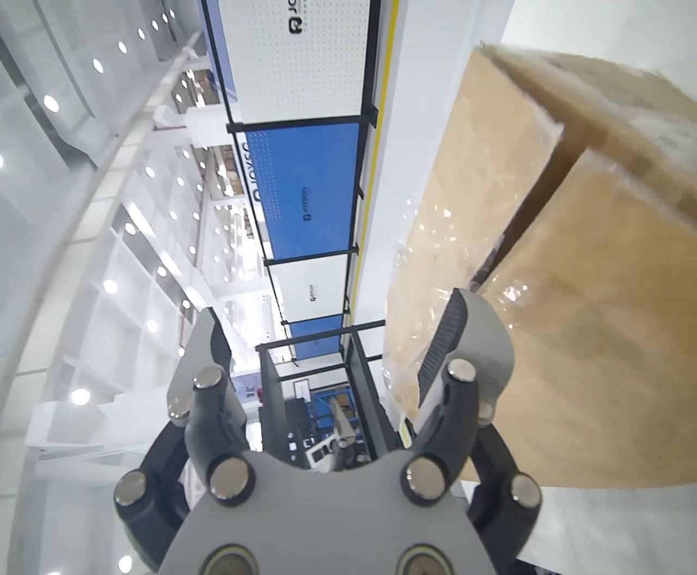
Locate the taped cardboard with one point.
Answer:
[599, 354]

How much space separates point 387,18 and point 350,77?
0.42m

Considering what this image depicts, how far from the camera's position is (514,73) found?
124mm

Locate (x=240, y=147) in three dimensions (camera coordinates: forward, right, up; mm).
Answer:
(1994, -786, 1122)

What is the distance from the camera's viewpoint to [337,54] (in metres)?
1.72

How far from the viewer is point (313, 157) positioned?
7.152 ft

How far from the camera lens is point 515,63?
0.12m

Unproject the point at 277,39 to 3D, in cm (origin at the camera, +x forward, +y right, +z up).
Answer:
(157.3, -40.6, 163.5)

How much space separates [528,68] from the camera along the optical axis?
4.69 inches

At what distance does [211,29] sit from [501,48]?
85.48 inches

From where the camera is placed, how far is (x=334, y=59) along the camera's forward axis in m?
1.74

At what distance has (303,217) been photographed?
101.54 inches

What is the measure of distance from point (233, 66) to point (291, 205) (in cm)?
109.4

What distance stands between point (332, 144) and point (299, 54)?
64.8cm

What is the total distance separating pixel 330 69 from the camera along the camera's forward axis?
178.6 cm
